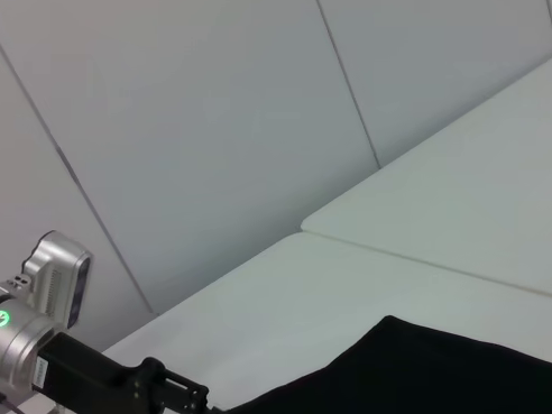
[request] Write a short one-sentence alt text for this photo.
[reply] A robot gripper reaches toward a dark cloth on a white surface beside a pale panelled wall.
[request] How far away from the viewer does the spot at x=21, y=62 sit?
[reply] Approx. 78.6 cm
[request] camera to the spot at x=480, y=296 longer than camera to the spot at x=21, y=3?
[reply] Nope
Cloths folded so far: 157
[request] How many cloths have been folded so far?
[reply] 157 cloths
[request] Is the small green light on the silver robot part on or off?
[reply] It is on.
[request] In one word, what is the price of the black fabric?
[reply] Unknown
